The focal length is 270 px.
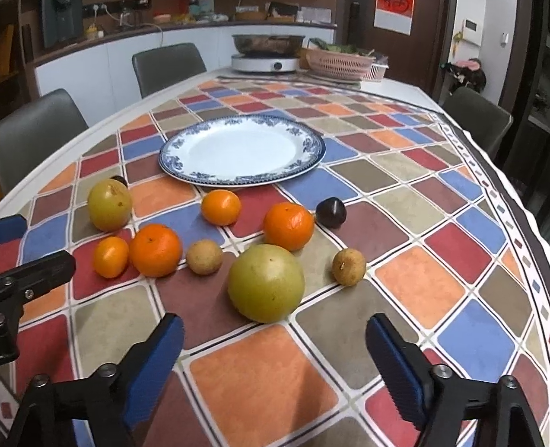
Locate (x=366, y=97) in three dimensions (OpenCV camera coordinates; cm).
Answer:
(25.3, -35.5, 65.3)

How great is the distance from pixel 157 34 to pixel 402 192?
1.53 m

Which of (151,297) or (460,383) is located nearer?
(460,383)

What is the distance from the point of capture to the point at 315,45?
2.681 feet

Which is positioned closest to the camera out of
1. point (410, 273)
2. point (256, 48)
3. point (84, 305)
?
point (84, 305)

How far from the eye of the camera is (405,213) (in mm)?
264

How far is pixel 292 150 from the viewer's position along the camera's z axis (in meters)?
0.35

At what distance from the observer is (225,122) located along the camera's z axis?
408 mm

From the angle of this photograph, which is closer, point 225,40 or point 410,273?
point 410,273

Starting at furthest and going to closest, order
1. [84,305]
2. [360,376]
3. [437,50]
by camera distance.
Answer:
1. [437,50]
2. [84,305]
3. [360,376]

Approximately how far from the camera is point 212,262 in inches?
7.25

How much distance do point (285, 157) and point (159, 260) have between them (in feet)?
0.71

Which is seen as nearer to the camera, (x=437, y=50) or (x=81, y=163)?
(x=81, y=163)

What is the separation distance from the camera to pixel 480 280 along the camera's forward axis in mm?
196

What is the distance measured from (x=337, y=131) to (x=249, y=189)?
0.738ft

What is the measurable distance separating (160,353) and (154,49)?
1117 millimetres

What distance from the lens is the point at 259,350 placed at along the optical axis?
153 millimetres

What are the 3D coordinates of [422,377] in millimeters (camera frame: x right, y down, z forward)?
(46, 46, 63)

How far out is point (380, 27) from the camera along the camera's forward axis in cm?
173.3

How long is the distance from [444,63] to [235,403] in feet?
8.40

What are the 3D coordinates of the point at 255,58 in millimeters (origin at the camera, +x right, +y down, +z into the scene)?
(-65, -550, 764)

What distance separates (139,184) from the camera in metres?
0.29
